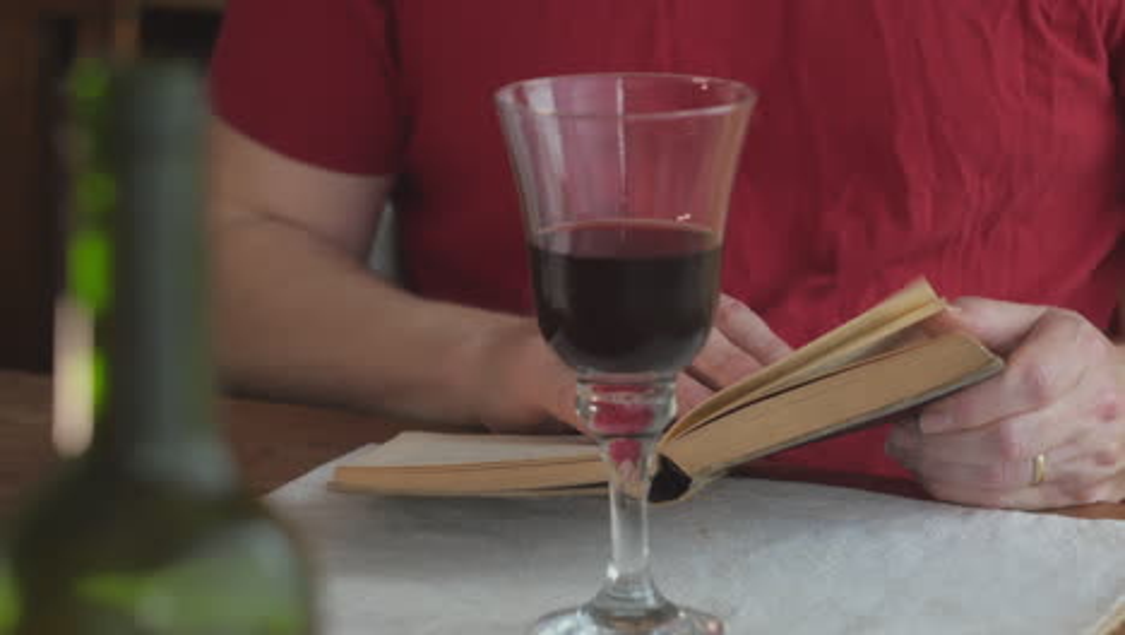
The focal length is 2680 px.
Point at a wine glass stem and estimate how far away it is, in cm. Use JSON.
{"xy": [628, 487], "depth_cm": 84.9}
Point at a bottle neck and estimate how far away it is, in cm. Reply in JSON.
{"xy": [152, 282], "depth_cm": 57.0}
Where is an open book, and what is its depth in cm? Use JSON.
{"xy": [712, 426], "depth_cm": 90.6}
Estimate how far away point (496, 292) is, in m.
1.275
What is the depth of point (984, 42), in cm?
118.5
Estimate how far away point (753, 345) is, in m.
1.020
